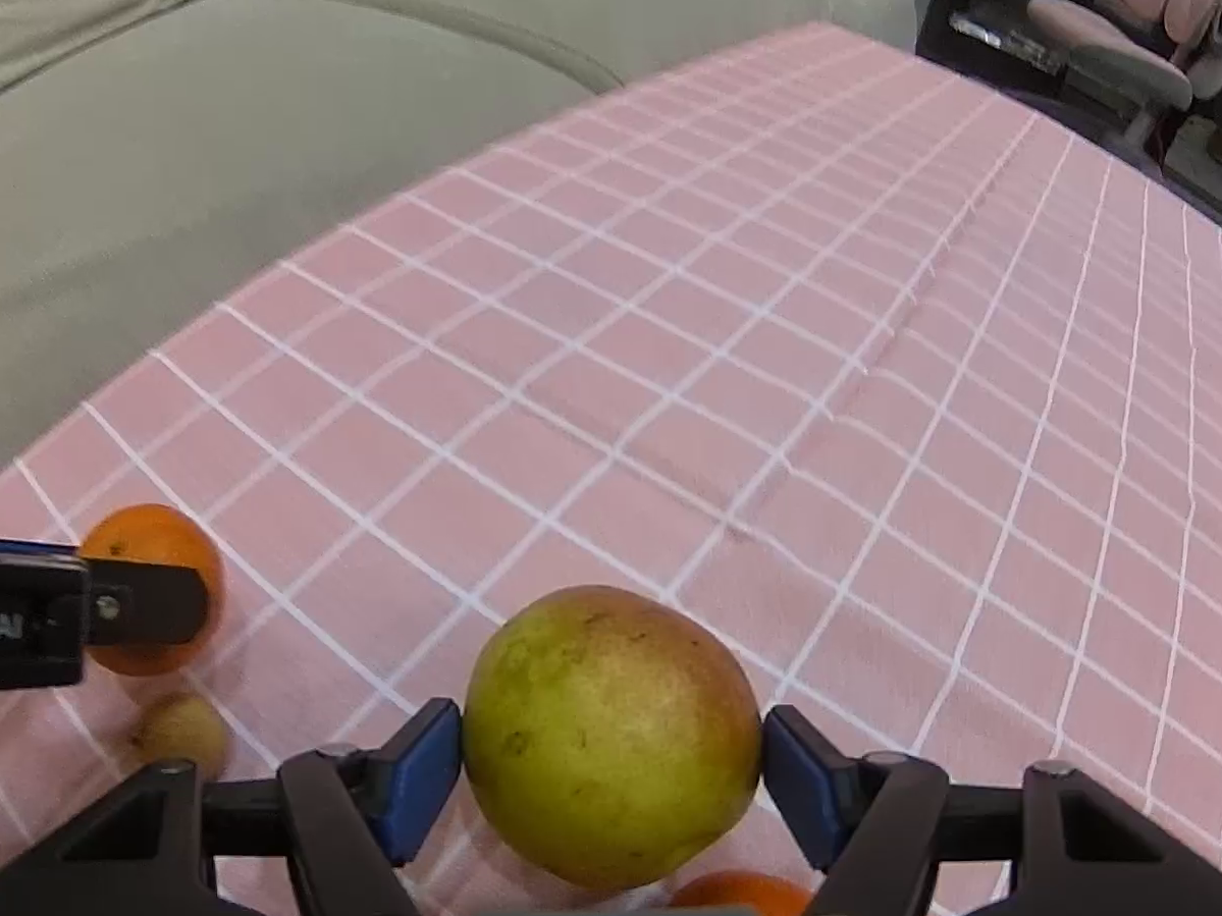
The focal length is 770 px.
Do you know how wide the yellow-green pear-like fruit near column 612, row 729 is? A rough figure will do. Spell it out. two inches
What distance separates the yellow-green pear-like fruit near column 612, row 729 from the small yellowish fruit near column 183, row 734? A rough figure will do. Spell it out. five inches
